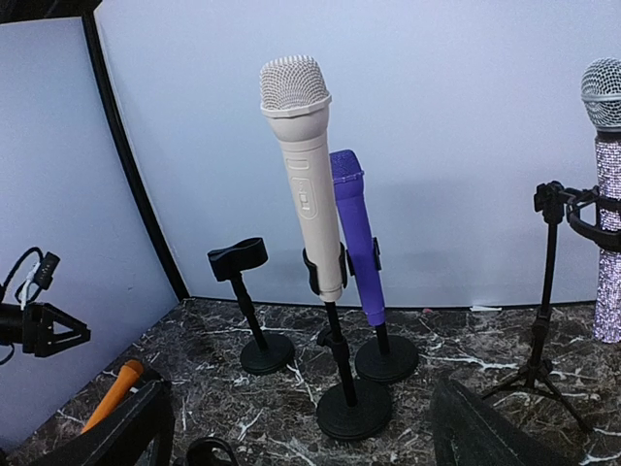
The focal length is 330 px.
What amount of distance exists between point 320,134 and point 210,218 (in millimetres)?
644

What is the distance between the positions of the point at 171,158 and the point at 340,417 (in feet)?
2.303

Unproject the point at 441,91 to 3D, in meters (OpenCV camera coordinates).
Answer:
(0.226, -0.228, 0.470)

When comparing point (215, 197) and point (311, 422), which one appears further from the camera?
point (215, 197)

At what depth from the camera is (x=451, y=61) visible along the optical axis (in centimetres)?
44.1

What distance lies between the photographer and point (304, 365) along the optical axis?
0.575 metres

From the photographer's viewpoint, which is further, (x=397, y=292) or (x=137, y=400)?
(x=397, y=292)

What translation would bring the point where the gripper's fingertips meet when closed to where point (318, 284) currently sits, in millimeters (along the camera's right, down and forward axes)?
(16, -3, 222)

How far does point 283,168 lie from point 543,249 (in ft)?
1.731

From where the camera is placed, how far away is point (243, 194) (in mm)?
737

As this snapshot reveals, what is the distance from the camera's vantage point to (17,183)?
22.90 inches

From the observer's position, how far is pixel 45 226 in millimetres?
646

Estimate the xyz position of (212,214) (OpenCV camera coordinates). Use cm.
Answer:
(-22.3, -4.8, 80.8)

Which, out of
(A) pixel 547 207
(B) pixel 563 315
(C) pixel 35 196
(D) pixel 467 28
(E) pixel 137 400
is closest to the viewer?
(E) pixel 137 400

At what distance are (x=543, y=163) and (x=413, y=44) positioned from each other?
0.289 metres

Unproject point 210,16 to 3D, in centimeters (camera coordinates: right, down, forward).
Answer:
(-19.1, -45.1, 57.6)

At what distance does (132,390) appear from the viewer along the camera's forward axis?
1.914 feet

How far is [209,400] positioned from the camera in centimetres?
54.1

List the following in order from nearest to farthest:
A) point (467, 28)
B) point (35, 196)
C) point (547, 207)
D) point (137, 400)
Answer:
point (137, 400)
point (547, 207)
point (467, 28)
point (35, 196)

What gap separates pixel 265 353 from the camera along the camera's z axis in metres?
0.610

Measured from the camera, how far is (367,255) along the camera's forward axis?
1.331ft

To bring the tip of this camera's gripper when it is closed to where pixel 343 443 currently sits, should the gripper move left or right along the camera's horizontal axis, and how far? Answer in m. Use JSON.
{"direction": "right", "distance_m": 0.058}

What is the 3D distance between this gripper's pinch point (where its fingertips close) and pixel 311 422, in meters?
0.425

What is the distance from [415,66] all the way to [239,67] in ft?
1.127

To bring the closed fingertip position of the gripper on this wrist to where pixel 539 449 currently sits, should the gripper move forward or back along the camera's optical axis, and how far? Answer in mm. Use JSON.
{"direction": "back", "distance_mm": 44}

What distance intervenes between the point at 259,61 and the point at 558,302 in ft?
2.465

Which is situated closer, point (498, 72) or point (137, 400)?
point (137, 400)
